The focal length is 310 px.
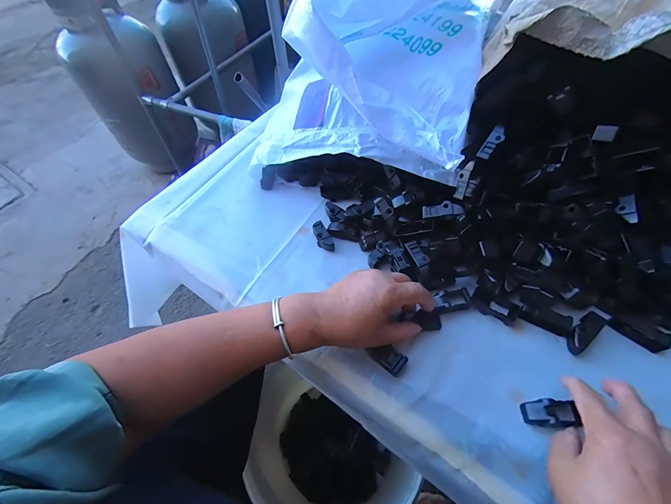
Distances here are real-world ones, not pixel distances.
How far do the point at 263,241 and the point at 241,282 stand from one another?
67 mm

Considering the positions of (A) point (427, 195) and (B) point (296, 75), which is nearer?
(A) point (427, 195)

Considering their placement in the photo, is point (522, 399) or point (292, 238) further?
point (292, 238)

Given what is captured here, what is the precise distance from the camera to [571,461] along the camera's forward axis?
0.745 ft

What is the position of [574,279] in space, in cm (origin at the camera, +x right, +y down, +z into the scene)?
(26.8, 3.1, 34.2)

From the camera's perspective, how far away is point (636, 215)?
34.1 centimetres

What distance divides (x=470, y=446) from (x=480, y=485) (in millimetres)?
30

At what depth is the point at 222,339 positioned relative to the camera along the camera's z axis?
0.275 metres

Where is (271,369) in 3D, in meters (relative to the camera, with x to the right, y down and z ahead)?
(-0.117, 0.214, 0.557)

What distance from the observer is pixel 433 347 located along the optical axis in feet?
1.101

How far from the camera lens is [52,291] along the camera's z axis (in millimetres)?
1032

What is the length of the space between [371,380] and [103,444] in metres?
0.229

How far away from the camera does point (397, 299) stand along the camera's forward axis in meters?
0.297

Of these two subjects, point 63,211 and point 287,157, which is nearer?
point 287,157

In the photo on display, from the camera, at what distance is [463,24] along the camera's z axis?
0.385 meters

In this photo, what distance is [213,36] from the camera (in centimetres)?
103.1

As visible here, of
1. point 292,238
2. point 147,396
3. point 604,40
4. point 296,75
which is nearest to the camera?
point 147,396

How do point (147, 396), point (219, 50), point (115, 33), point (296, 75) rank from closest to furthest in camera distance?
point (147, 396)
point (296, 75)
point (115, 33)
point (219, 50)

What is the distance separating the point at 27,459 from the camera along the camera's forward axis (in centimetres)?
17.7

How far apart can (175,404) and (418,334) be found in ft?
0.819

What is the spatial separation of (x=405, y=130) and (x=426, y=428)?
314mm

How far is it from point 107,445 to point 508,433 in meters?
0.339

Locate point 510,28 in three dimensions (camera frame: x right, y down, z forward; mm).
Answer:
(175, -224, 306)
